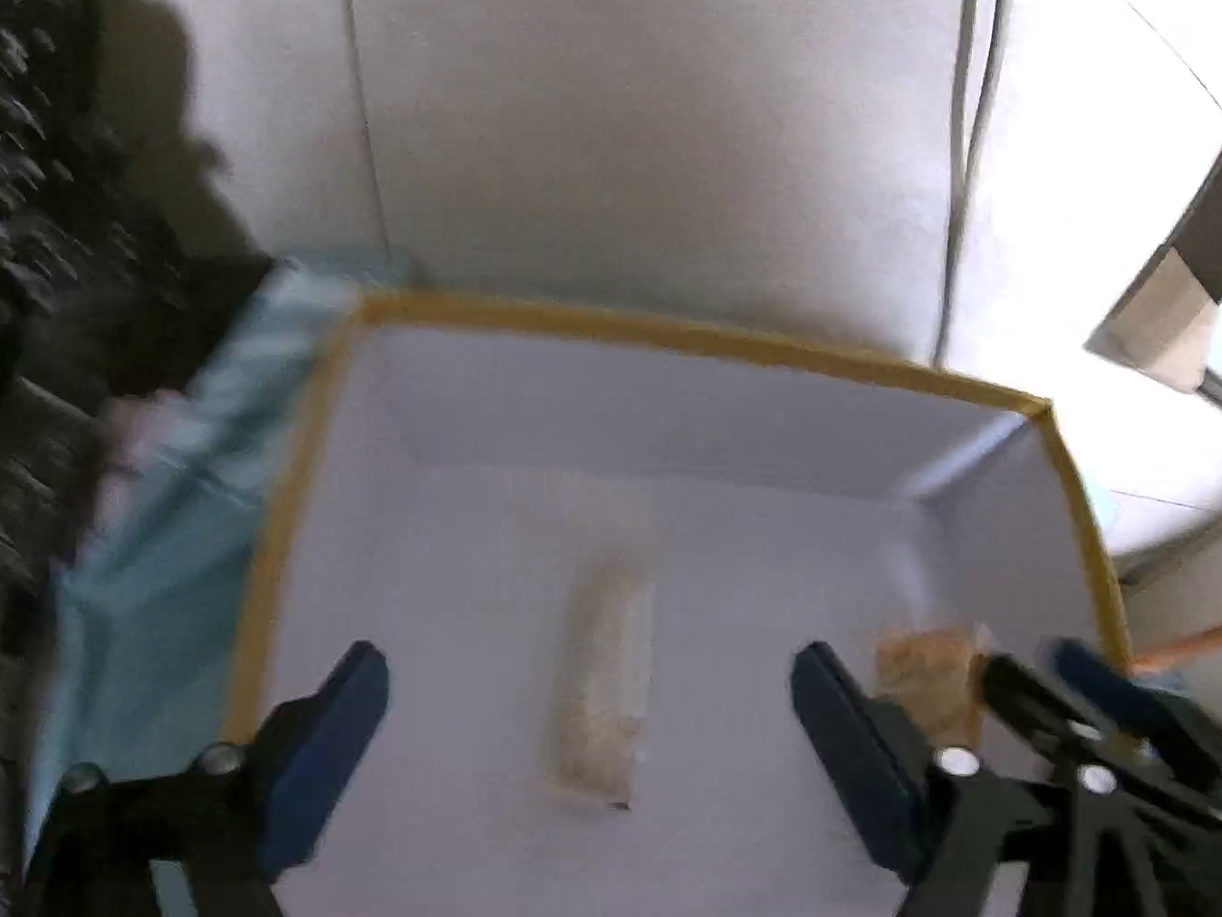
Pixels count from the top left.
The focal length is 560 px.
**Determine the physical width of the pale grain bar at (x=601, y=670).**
approximately 1.7 in

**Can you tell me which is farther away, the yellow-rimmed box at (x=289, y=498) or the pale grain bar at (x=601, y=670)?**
the pale grain bar

